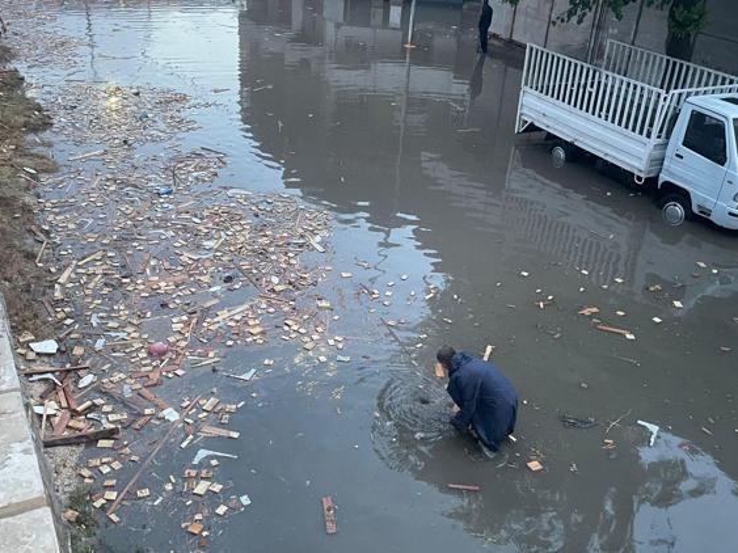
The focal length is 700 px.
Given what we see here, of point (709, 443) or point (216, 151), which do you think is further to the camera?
point (216, 151)

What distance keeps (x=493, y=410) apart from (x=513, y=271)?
12.8ft

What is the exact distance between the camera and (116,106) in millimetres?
16286

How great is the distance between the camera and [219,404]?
7.41 m

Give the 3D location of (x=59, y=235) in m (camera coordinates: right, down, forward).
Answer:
(-4.56, -0.61, 10.64)

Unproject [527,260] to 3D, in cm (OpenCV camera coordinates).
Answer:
(241, -25, 1052)

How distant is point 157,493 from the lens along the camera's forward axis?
633 cm

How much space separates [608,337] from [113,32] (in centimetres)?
2033

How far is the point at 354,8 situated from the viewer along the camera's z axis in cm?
2878

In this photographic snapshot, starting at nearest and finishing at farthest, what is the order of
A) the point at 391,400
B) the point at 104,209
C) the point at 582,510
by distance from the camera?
the point at 582,510
the point at 391,400
the point at 104,209

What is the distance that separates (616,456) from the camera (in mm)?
6904

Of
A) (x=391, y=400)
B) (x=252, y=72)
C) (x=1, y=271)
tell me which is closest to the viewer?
(x=391, y=400)

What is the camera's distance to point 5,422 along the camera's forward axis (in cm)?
544

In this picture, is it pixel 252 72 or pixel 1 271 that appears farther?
pixel 252 72

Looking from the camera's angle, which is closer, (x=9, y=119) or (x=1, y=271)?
(x=1, y=271)

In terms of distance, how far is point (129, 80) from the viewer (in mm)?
18288

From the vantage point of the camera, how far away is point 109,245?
10397mm

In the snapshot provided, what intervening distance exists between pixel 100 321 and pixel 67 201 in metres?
3.92

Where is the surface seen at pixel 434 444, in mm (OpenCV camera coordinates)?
(660, 1692, 7009)

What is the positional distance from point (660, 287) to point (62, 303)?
8065mm

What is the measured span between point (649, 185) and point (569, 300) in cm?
490

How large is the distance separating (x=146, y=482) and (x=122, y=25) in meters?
21.5

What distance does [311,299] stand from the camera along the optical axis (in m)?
9.27
